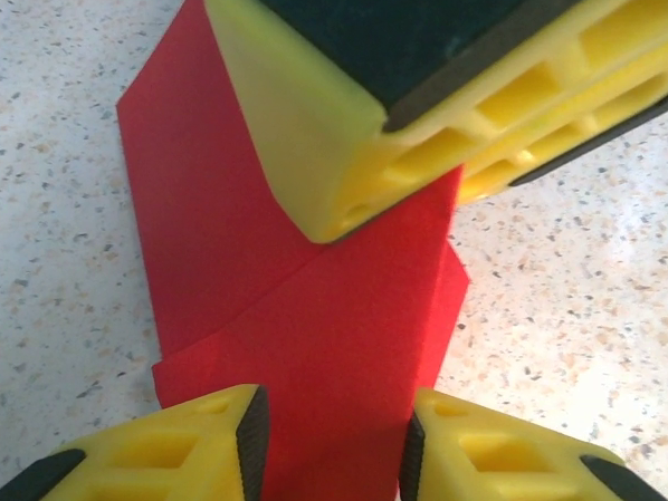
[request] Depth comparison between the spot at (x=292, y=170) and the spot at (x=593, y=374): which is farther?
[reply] the spot at (x=593, y=374)
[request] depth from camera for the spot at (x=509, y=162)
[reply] 7.4 centimetres
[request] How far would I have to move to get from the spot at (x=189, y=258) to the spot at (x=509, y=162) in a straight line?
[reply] 8.6 centimetres
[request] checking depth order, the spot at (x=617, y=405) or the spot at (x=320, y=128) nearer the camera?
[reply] the spot at (x=320, y=128)
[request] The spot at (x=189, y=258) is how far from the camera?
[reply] 12.1 centimetres
